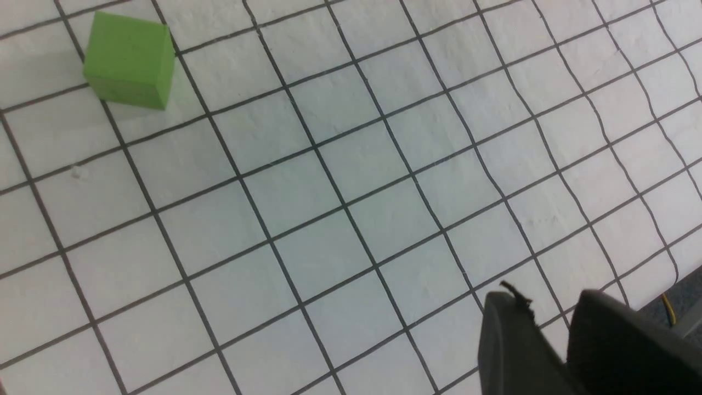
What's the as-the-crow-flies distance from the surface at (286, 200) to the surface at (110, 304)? about 10.8 centimetres
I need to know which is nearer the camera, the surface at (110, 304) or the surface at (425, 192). the surface at (110, 304)
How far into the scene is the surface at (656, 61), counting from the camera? about 39.1 centimetres
